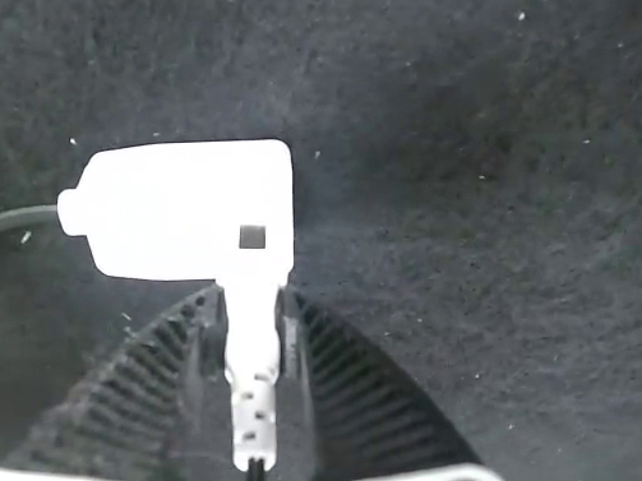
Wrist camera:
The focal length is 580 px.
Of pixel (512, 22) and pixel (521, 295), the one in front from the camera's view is pixel (512, 22).
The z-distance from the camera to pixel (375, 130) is 14cm.
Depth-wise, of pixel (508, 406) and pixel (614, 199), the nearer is pixel (614, 199).
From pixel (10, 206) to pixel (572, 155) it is 14cm.
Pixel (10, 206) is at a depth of 15cm.
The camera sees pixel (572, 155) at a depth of 14cm.
